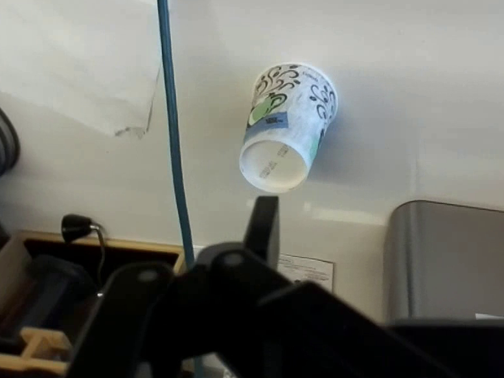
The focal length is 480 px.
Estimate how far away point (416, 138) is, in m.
0.50
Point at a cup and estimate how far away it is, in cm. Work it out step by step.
Location: (292, 109)
Edges: (246, 121), (322, 137)
Span in pixels = sqrt((322 - 246)^2 + (137 - 121)^2) = 78 px
Physical span ≈ 7.0 cm
Depth = focal length * physical span / span in pixels = 480 * 7.0 / 78 = 43.1 cm
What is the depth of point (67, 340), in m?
0.57
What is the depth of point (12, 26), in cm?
48.4
